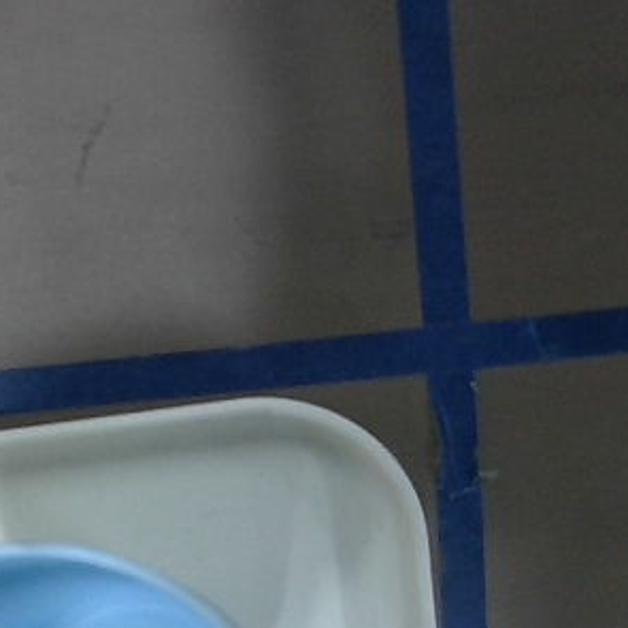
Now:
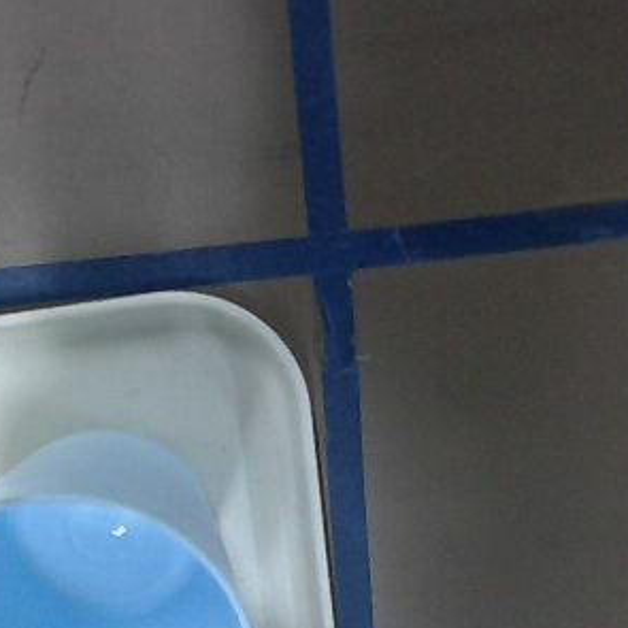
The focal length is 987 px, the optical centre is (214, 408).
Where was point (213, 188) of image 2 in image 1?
[310, 271]
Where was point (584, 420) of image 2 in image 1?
out of view
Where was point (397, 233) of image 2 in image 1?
[532, 325]
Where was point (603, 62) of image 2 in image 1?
out of view
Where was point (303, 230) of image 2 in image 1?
[417, 321]
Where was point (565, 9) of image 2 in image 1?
out of view
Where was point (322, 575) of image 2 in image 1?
out of view
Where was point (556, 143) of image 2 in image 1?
out of view
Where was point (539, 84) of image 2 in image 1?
out of view
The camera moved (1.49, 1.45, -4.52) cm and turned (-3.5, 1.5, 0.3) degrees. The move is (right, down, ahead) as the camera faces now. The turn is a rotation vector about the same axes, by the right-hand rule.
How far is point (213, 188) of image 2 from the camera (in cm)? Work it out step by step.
In image 1: (310, 271)
Lens distortion: small
With the camera's turn undone = (310, 271) rotated by (3.5, -1.5, -0.3) degrees = (284, 209)
Parallax in x = 284 - 213 = 71 px
Pixels from centre = 284 - 214 = 70 px
Depth = (focal length * move right - pixels from centre * move ahead) / parallax = (987 * 1.49 - 70 * (-4.52)) / 71 = (1470.63 - (-316.4)) / 71 = 1787.03 / 71 = 25.2 cm
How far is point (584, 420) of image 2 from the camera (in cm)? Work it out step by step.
In image 1: out of view, so can't triangulate
Estimated depth: about 27.0 cm
